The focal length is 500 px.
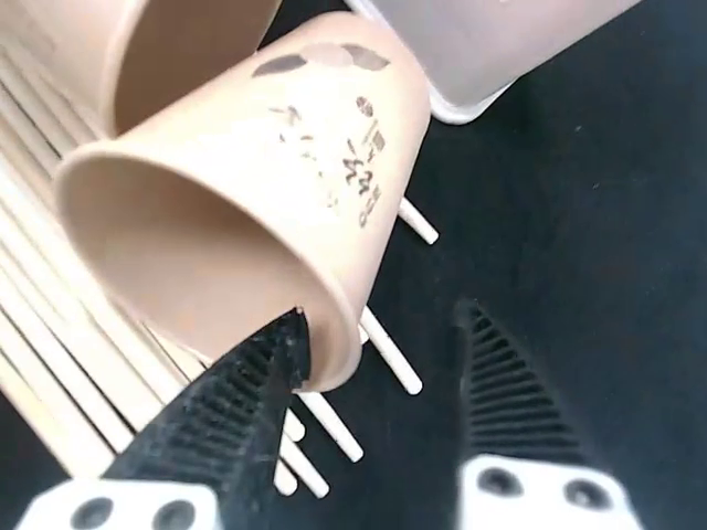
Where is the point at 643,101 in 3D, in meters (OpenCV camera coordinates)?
(0.150, -0.079, 0.255)

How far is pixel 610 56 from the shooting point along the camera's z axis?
0.25m

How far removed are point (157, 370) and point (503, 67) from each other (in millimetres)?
151

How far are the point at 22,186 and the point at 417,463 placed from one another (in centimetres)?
15.6

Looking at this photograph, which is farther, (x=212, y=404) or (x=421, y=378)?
(x=421, y=378)

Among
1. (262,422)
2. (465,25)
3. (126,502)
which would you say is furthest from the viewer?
(465,25)

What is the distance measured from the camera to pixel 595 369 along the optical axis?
21.9 cm

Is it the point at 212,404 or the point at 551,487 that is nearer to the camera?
the point at 551,487

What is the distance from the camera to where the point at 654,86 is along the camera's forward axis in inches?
10.23

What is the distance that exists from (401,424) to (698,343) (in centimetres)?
16.6

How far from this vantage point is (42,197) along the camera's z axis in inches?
5.75

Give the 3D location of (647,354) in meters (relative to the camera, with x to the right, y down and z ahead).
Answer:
(0.138, 0.045, 0.232)

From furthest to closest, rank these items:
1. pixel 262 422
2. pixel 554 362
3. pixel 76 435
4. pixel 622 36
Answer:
pixel 622 36
pixel 554 362
pixel 76 435
pixel 262 422

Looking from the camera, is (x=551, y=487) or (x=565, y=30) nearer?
(x=551, y=487)

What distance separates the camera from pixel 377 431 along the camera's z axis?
178 mm

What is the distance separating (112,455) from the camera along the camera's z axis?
0.15 m

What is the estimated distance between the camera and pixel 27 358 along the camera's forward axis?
5.56 inches

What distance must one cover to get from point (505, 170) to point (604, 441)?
12.4cm

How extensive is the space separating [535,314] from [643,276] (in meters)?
0.07

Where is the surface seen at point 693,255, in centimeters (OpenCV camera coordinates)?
(17.4, -0.1, 25.3)

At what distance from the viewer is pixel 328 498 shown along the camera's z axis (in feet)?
0.55

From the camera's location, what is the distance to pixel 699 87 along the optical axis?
0.903 ft

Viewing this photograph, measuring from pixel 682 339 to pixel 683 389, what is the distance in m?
0.02
